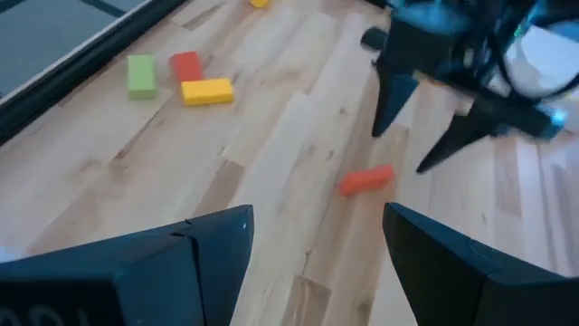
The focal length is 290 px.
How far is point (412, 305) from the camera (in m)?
0.087
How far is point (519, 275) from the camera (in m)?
0.056
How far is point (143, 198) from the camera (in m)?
0.293
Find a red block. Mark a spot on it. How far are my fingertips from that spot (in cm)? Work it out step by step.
Where the fingertips would meet: at (319, 217), depth ≈ 11.0 cm
Red block: at (185, 62), depth ≈ 37.6 cm
Forward = object depth - fingertip depth = 37.6 - 11.0 = 26.6 cm
Right of the fingertips ≈ -14.7 cm
Down from the fingertips ≈ -15.2 cm
Straight-line distance = √(forward² + right² + down²) = √(26.6² + (-14.7)² + (-15.2)²) = 34.0 cm
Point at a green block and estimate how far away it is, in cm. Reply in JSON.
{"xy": [141, 81], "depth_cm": 35.0}
